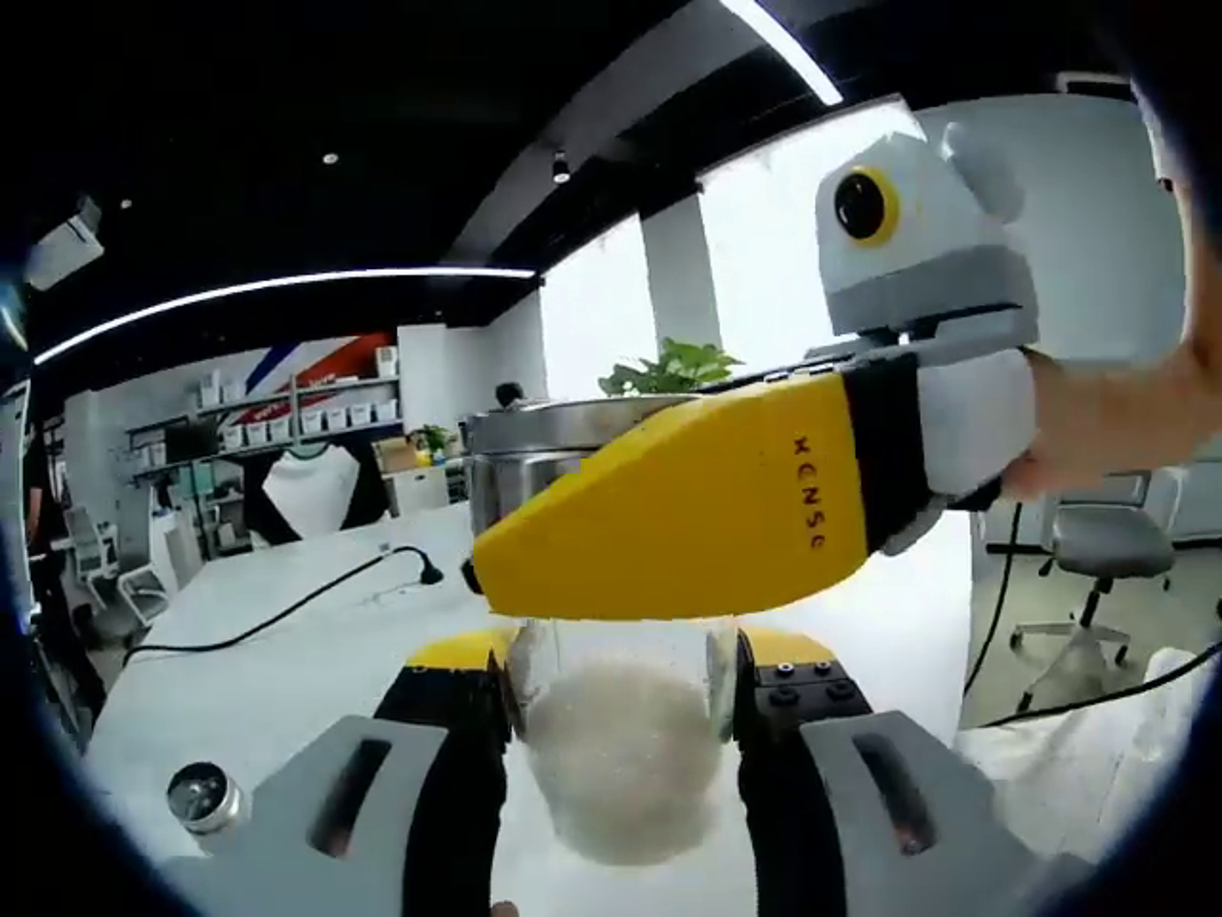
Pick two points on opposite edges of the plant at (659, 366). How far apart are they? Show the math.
True size ≈ 30.9 cm
Opposite edges: (613, 368), (739, 363)
Size in the image = √((739 − 613)² + (368 − 363)²) = 126 px
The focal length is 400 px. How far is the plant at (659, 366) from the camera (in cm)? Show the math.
Distance = focal length × true size / size in the image = 400 × 30.9 / 126 = 98.1 cm
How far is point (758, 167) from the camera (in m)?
2.123
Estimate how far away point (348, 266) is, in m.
2.975
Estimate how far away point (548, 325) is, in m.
4.244
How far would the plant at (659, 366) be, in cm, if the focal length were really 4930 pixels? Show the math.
Distance = focal length × true size / size in the image = 4930 × 30.9 / 126 = 1209.0 cm
